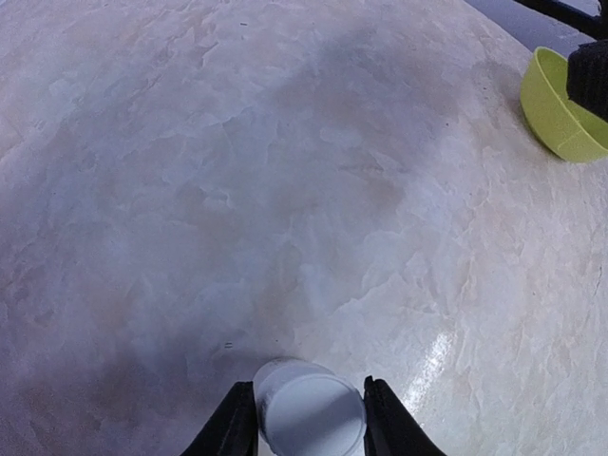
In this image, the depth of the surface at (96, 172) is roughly 15.1 centimeters.
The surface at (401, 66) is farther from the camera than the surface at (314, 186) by 5.4 centimeters.
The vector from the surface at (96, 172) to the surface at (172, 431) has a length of 13.1 centimeters.
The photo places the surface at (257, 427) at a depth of 8.4 centimeters.
